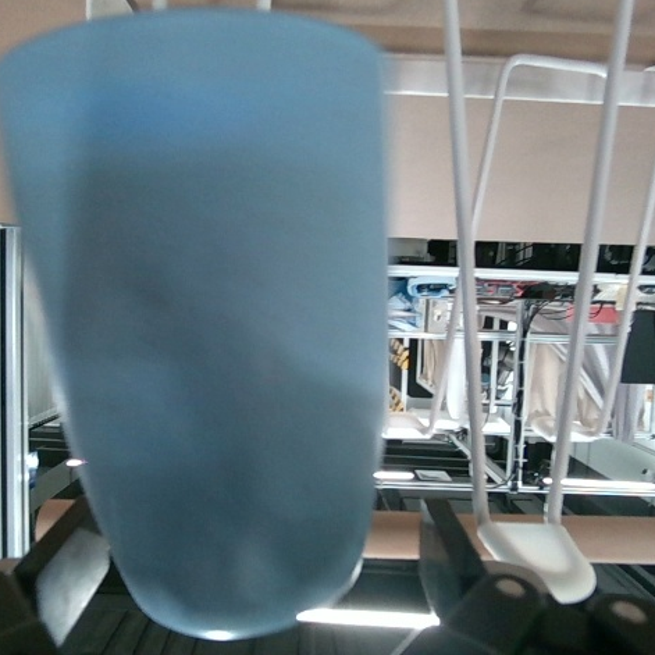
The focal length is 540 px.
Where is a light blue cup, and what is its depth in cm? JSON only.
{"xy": [192, 153], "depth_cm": 9.8}
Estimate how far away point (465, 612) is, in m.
0.10
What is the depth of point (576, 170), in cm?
39.1
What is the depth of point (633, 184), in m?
0.42
